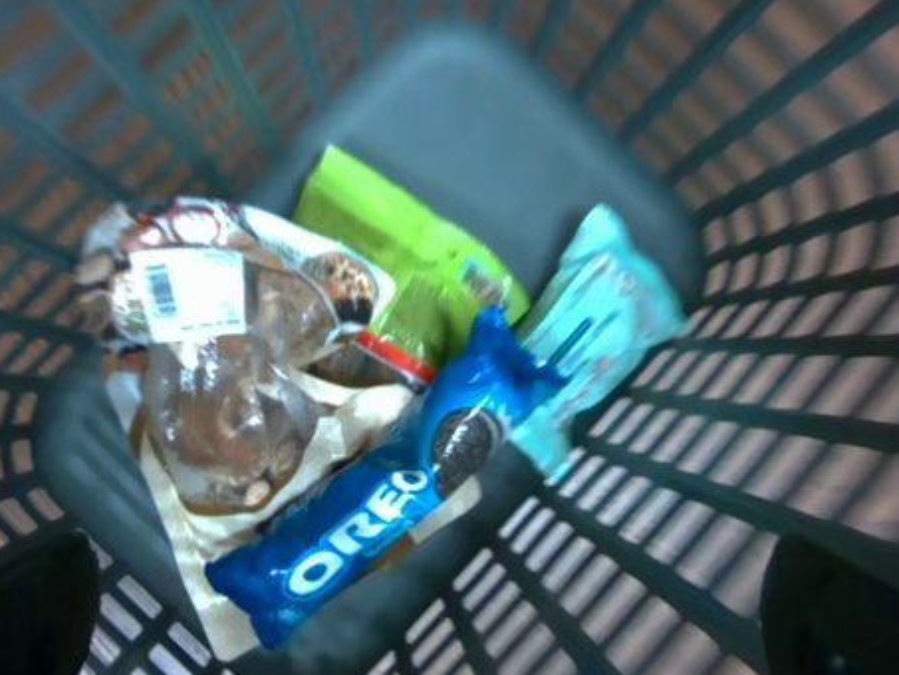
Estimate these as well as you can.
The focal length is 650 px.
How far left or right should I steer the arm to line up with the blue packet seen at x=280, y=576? 6.2 cm left
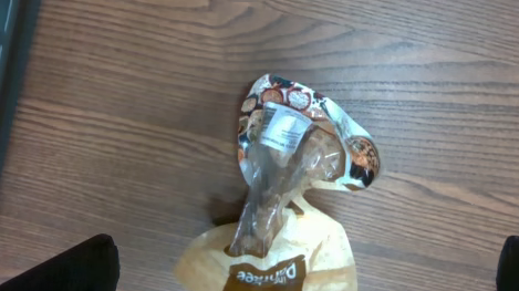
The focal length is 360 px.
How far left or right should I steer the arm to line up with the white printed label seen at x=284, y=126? 1.4 cm left
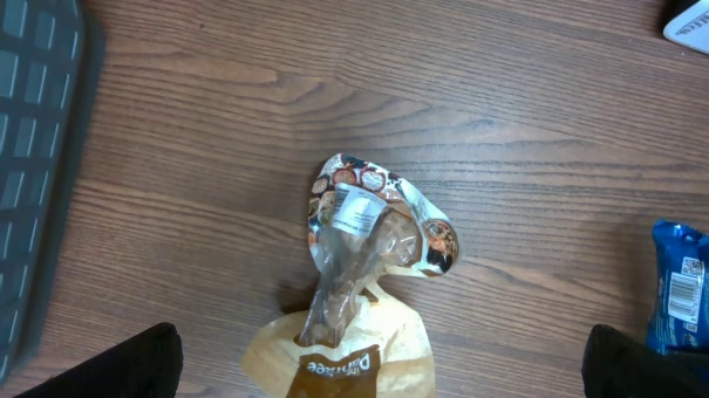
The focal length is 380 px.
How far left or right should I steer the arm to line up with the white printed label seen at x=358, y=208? 1.4 cm left
